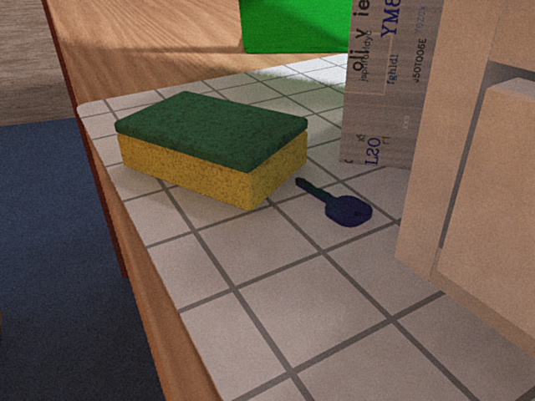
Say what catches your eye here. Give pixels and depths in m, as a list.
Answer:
- sponge (215, 146): 0.195 m

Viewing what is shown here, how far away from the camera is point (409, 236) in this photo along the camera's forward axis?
16.0cm

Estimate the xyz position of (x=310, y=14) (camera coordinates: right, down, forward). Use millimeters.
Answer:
(40, -171, 389)

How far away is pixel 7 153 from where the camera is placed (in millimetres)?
2109

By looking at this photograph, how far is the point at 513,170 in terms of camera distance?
4.10 inches

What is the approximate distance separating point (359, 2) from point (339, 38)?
0.235m

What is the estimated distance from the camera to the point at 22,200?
1.754 m

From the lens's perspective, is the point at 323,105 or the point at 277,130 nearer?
the point at 277,130

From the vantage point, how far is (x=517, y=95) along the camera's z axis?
9.8 cm

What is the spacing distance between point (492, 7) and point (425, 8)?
8.5cm

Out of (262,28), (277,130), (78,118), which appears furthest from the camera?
(78,118)

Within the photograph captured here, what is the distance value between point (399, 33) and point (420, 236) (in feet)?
0.315

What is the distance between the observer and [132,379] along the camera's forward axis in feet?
3.487

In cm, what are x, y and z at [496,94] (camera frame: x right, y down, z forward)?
(5.5, -2.5, 10.2)

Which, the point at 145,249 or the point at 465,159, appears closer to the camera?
the point at 465,159

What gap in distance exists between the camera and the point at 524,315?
11.5 cm

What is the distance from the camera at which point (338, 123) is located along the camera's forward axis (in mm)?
280

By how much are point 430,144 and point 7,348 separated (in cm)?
133.0
